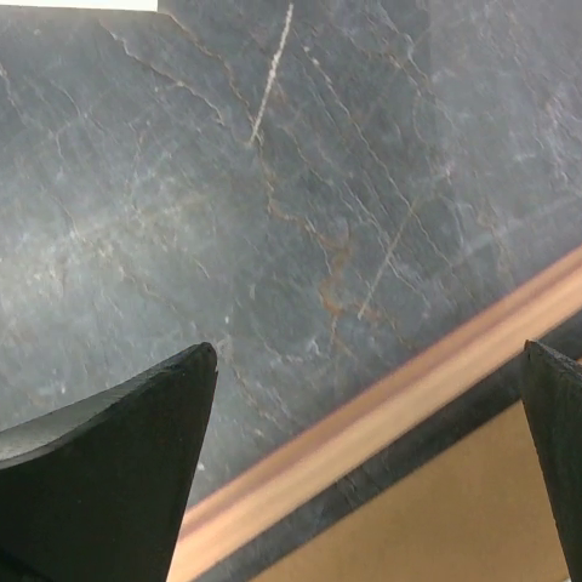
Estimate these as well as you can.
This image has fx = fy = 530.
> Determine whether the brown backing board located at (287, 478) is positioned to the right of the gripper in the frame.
no
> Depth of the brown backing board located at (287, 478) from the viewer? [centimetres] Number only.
21.1
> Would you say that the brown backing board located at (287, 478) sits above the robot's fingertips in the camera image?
no
